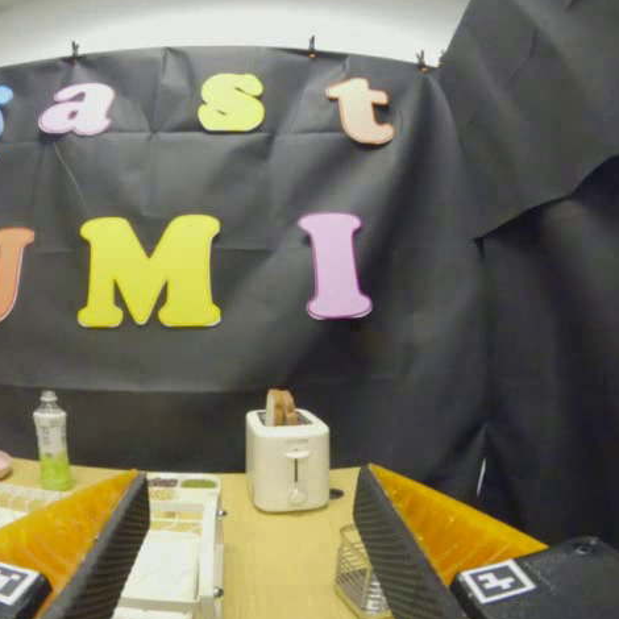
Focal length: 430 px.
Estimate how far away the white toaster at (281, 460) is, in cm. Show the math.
Actual size ≈ 12.3 cm
Opposite edges: (246, 460), (327, 460)
Size in the image = 327 - 246 = 81 px
Distance = focal length * actual size / size in the image = 430 * 12.3 / 81 = 65.3 cm
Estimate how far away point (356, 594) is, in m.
0.293
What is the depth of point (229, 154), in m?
1.033
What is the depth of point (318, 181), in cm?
104.6
